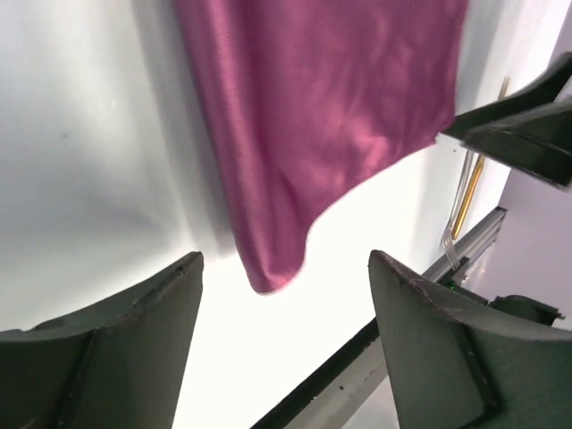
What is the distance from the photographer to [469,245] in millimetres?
602

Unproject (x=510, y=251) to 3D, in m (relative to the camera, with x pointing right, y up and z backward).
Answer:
(0.484, -0.075, -0.756)

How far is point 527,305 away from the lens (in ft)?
1.542

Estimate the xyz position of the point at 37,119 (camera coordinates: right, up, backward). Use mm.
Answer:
(-78, 30, -107)

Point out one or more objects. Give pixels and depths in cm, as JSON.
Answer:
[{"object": "cloth", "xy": [331, 117], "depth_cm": 20.3}]

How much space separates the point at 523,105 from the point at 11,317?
385 mm

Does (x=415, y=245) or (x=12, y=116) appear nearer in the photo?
(x=12, y=116)

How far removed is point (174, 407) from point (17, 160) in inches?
3.67

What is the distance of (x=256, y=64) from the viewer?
0.151m

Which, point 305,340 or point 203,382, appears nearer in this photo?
point 203,382

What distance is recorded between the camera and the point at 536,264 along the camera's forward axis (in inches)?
28.62

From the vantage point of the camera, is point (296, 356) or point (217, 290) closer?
point (217, 290)

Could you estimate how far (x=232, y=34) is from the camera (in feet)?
0.446

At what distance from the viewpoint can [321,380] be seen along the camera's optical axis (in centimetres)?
34.6

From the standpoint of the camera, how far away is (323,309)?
0.294 metres

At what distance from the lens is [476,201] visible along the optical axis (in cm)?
53.6

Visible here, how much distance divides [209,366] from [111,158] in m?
0.142

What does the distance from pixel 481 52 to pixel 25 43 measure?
0.372m
